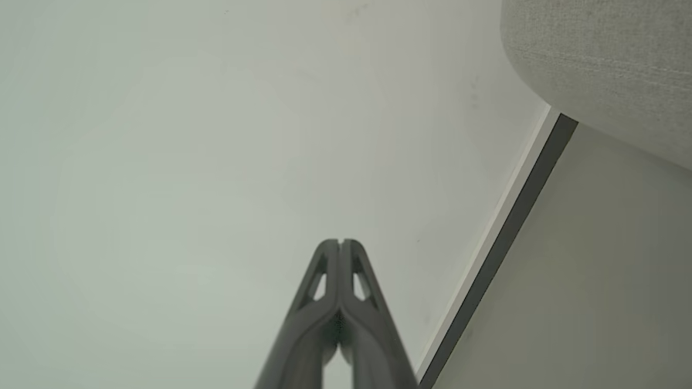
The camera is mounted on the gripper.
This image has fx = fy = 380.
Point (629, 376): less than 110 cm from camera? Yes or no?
Yes.
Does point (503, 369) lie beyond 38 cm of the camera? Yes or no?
Yes.
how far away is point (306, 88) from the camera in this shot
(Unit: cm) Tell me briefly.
Seen from the camera, point (306, 88) lies at a depth of 61.3 cm.
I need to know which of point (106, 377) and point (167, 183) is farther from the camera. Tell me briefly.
Looking at point (106, 377) and point (167, 183), the one further back is point (106, 377).
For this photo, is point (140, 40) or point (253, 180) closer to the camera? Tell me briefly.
Between point (253, 180) and point (140, 40), the nearer to the camera turns out to be point (140, 40).
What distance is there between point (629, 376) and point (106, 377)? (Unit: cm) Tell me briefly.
From point (629, 376) to point (106, 377) it is 102.4 cm.
